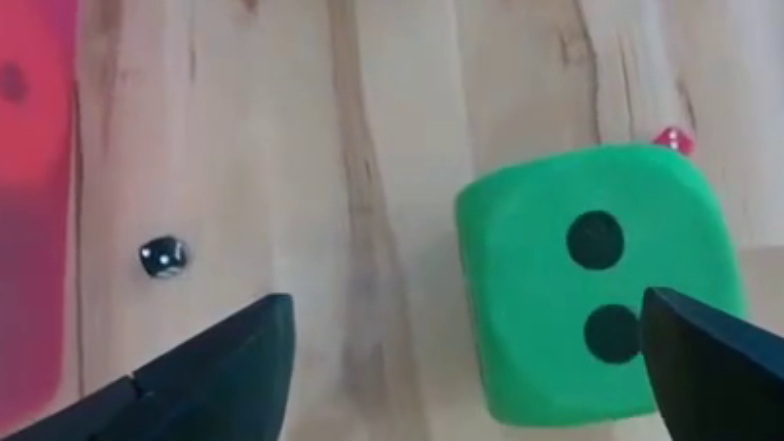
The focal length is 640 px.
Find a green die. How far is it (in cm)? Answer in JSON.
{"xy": [591, 225], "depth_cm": 18.6}
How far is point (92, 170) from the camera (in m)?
0.281
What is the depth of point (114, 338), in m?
0.270
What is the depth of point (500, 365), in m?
0.184
